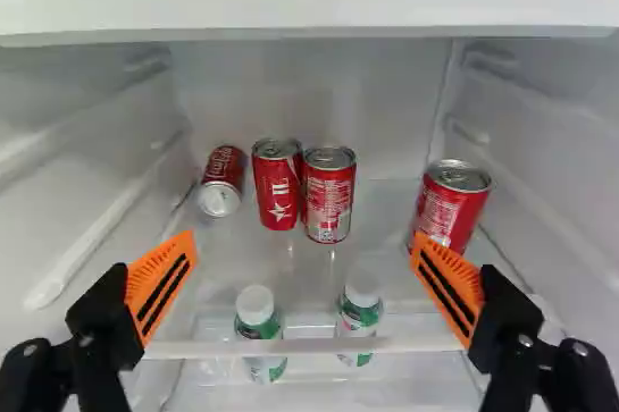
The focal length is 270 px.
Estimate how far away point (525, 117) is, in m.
0.263
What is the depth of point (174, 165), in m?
0.359
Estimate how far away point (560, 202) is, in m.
0.228
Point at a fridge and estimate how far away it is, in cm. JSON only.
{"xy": [515, 75], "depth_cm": 27.7}
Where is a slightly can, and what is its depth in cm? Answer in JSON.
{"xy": [257, 320], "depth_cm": 27.8}
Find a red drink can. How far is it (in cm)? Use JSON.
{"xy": [331, 167], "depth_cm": 26.5}
